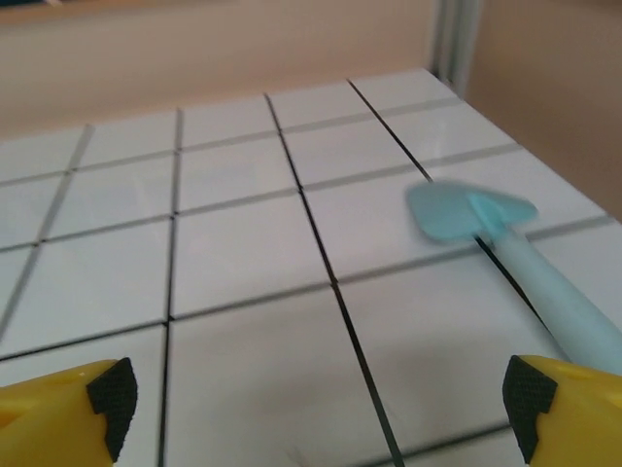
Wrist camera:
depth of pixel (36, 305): 238 millimeters
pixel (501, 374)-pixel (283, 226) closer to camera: Pixel (501, 374)
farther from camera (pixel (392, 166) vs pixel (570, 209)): Pixel (392, 166)
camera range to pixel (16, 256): 275 millimeters
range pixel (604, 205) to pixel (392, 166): 180 millimeters
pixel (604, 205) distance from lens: 316 millimeters
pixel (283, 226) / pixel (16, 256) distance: 195 millimeters
